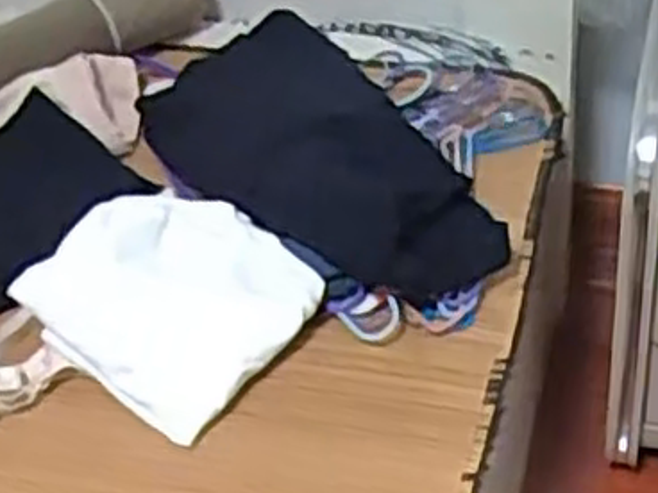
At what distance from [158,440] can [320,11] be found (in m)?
0.626

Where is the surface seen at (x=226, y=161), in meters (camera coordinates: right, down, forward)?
(-0.090, -0.075, 1.022)

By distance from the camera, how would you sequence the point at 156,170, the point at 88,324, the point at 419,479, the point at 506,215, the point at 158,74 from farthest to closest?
the point at 506,215 → the point at 158,74 → the point at 156,170 → the point at 88,324 → the point at 419,479

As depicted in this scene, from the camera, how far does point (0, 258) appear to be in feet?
3.558

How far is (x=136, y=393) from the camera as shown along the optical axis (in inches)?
35.27

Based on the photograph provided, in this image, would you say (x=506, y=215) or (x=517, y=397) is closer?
(x=517, y=397)

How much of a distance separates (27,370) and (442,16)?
0.599 m

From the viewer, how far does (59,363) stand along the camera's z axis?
36.90 inches

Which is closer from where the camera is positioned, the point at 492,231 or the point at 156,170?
the point at 492,231

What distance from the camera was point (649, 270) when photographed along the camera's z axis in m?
1.063

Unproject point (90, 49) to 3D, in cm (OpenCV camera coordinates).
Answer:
(-25.1, -20.8, 122.4)

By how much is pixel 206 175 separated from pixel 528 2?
41.6 centimetres

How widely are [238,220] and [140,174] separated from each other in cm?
20.6

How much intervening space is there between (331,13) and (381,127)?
1.224 ft

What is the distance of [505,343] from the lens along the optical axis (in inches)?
36.39

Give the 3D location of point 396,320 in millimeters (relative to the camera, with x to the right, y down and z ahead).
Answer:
(54, 60, 944)

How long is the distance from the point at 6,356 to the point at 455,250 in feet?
1.222

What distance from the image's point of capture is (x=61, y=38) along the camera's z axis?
1.207 meters

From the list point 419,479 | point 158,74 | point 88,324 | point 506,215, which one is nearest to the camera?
point 419,479

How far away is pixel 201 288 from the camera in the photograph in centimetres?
93.9

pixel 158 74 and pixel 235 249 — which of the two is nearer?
pixel 235 249

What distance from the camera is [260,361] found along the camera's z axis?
906 mm

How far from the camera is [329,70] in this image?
41.41 inches
